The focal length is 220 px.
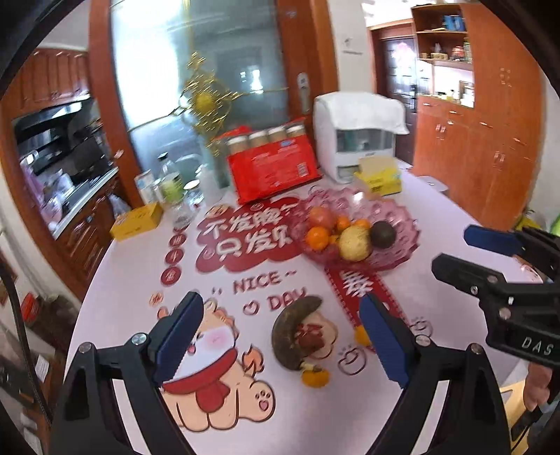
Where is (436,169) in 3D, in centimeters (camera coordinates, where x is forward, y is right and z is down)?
(167.1, 160.7, -68.9)

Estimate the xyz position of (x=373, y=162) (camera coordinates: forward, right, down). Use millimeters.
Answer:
(597, 295, -235)

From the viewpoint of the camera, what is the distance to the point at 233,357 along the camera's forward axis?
29.2 cm

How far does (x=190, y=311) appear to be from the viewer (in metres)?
0.092

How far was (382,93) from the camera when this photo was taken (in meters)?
2.475

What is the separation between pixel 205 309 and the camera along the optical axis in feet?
1.215

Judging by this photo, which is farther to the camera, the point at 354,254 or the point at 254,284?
the point at 254,284

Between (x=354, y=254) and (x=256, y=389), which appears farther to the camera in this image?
(x=354, y=254)

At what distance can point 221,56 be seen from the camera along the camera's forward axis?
0.517 metres

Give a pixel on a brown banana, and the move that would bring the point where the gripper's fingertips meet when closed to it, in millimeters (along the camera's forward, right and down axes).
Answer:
(292, 333), offset (161, 21, 104)

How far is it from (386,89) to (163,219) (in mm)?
3509

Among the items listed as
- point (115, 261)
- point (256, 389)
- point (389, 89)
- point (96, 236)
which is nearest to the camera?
point (256, 389)

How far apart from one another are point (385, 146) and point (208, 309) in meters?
0.712

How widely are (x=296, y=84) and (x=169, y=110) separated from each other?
1.490 ft

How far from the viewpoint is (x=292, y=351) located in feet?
0.867

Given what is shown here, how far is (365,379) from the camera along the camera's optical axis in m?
0.238

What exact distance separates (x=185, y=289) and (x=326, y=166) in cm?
56.3

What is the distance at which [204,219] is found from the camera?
24.23 inches
